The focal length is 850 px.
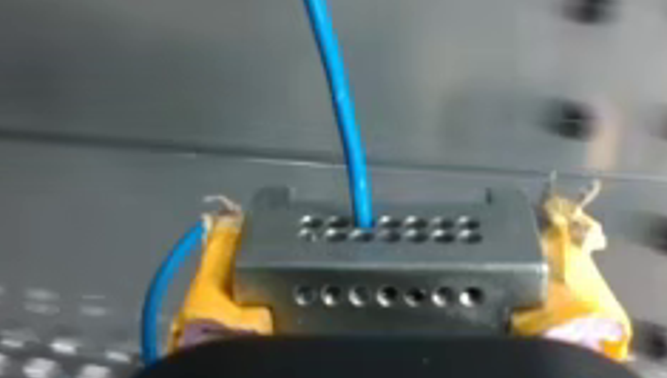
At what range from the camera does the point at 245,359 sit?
0.286 feet

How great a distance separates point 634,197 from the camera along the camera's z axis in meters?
0.242

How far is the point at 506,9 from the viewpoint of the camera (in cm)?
24.3

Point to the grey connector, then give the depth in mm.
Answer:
[381, 257], 121 mm

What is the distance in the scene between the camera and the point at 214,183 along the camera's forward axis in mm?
281

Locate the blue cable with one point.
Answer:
[316, 18]

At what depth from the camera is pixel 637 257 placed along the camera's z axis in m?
0.245

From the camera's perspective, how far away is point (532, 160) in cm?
24.9

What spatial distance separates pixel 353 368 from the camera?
86mm

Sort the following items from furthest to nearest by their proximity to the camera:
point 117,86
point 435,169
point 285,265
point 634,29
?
1. point 117,86
2. point 435,169
3. point 634,29
4. point 285,265

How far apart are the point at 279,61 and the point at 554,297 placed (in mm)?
162

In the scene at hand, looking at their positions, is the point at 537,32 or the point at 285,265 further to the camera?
the point at 537,32

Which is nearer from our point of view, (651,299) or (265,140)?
(651,299)

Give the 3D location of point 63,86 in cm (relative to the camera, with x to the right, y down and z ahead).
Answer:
(-8.9, -3.4, 29.1)

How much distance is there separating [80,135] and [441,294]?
0.201m

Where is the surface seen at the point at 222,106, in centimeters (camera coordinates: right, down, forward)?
(-3.5, -2.6, 27.5)

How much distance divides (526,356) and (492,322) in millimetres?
36

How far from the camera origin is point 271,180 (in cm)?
27.5

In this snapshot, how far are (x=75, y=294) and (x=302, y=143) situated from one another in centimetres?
10.2
